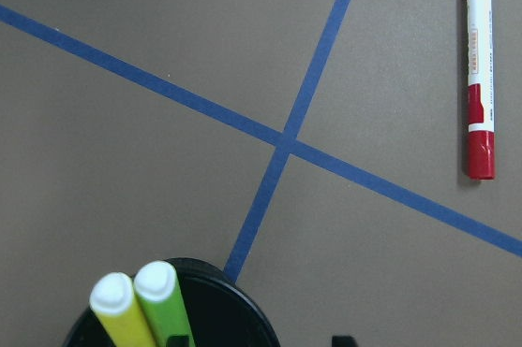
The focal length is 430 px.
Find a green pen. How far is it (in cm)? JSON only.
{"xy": [156, 281], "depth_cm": 15.6}
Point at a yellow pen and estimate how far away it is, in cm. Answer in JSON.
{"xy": [114, 305], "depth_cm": 15.1}
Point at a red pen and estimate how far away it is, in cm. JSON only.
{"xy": [481, 112], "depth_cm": 28.9}
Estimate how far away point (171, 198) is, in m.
0.273
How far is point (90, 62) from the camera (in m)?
0.289
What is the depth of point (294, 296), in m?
0.264
